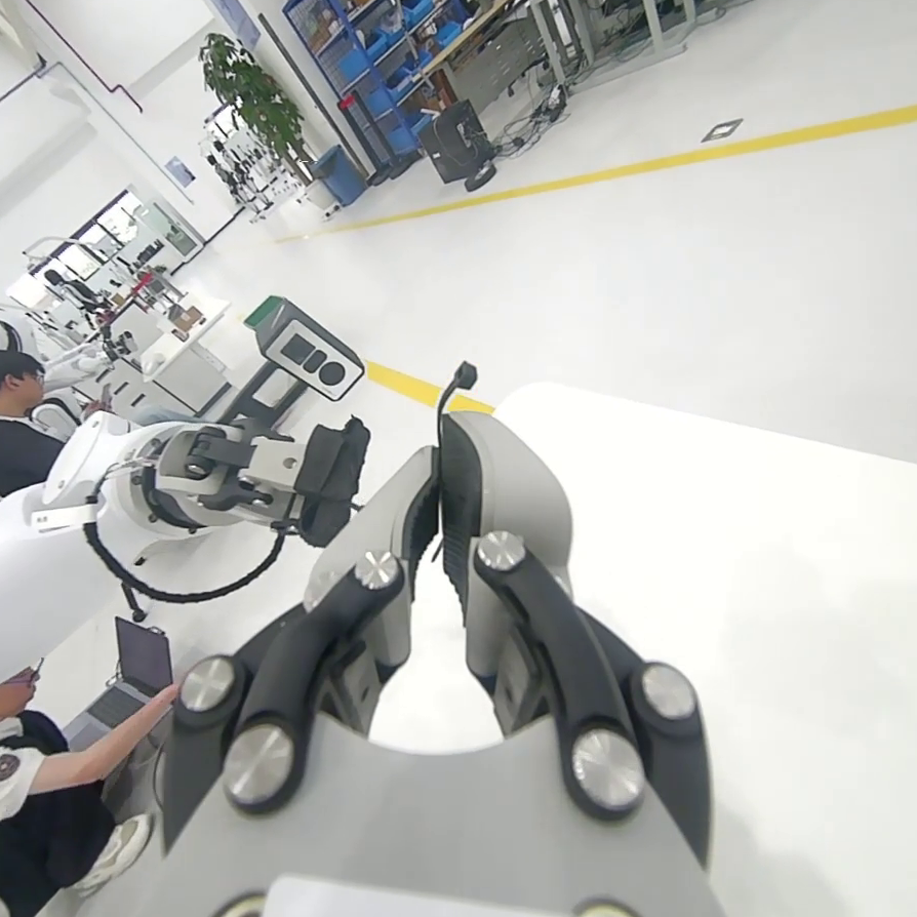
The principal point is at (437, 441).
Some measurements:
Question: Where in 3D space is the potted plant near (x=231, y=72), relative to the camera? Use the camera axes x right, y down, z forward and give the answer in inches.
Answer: -75.2, -134.8, 166.8

